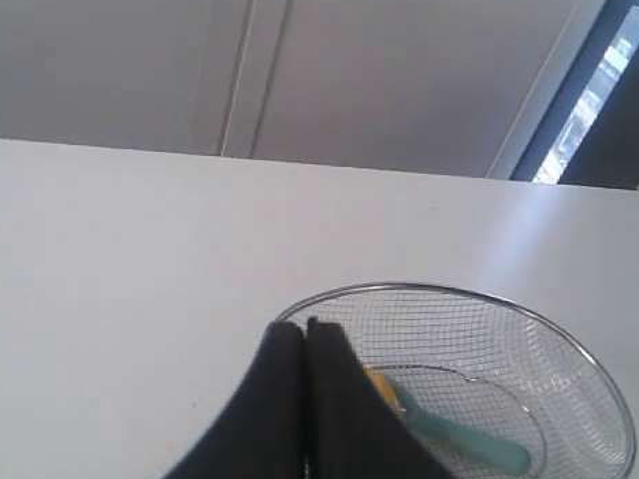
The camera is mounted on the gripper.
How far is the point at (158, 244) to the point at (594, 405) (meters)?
roughly 0.409 m

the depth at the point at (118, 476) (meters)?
roughly 0.464 m

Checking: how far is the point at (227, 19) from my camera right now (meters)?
roughly 1.065 m

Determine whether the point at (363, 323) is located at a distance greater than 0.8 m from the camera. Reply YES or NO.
NO

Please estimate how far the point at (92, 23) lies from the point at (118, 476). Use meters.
roughly 0.773 m

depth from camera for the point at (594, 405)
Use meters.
roughly 0.576 m

